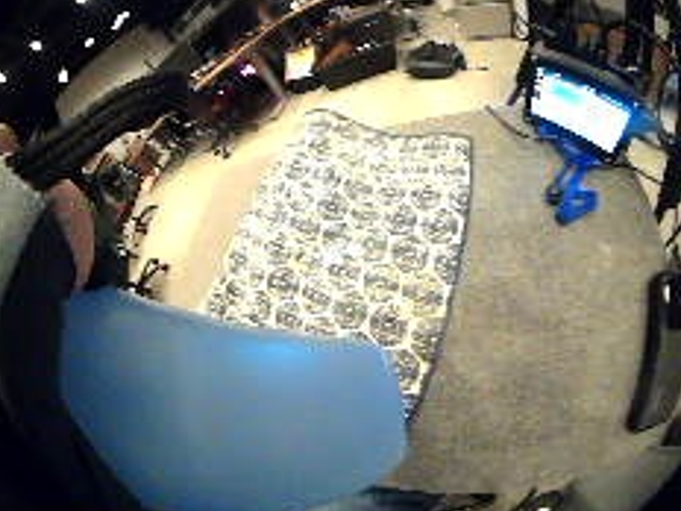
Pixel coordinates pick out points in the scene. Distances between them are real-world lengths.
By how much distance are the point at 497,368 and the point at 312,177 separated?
0.288 m

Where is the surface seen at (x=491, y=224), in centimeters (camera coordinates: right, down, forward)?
(15.1, -2.7, 19.0)

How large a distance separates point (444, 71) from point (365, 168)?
1.332 metres

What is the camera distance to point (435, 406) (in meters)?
0.166

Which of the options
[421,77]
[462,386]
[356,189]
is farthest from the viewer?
[421,77]

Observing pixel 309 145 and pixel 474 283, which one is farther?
pixel 309 145

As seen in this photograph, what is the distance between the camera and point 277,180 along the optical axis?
0.281 meters

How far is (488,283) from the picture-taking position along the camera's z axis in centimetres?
17.7

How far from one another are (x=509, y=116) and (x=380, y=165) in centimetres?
19.9

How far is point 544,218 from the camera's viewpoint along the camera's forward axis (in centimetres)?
16.3

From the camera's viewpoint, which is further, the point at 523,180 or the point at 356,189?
the point at 356,189

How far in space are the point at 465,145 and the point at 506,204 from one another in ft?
0.307

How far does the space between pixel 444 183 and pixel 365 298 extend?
0.153 metres

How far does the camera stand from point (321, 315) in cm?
23.4

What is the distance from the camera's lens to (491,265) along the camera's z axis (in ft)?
0.590

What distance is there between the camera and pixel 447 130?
247 millimetres

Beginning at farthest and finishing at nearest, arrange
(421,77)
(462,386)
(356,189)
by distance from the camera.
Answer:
(421,77)
(356,189)
(462,386)

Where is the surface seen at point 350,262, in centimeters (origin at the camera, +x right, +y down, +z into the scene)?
(1.1, 0.8, 24.0)

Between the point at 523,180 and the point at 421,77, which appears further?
the point at 421,77

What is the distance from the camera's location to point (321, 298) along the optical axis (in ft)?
0.787

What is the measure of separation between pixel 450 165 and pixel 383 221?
10.6 centimetres

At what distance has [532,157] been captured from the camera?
0.182m

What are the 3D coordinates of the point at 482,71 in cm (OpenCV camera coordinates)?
(85.1, -108.3, 86.9)
